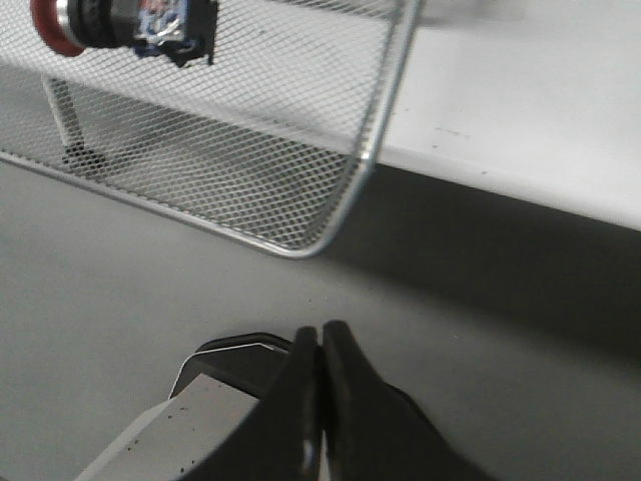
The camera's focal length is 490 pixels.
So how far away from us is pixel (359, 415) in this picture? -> Around 7.5cm.
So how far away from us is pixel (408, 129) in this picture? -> Around 30.1cm.
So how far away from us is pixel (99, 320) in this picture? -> Around 119.6cm.
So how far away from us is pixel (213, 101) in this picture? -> Around 33.7cm.
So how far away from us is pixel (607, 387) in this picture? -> Around 89.1cm.
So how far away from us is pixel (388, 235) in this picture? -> Around 104.9cm.
